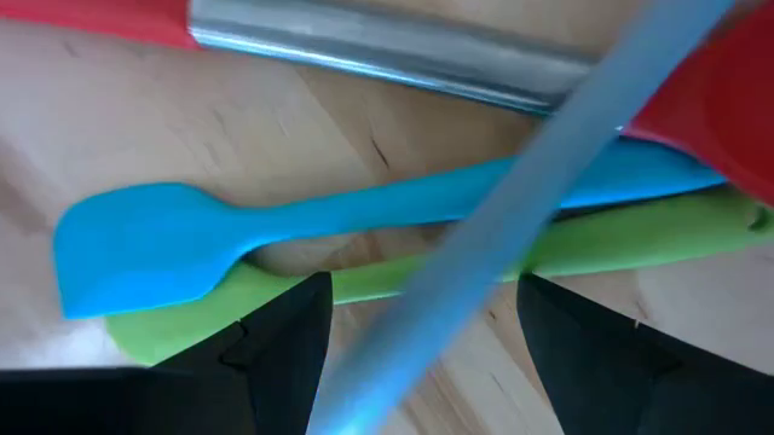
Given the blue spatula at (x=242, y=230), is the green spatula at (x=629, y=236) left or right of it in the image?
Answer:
right
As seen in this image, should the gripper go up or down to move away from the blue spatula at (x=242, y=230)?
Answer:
down
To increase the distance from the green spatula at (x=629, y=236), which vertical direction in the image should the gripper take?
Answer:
down
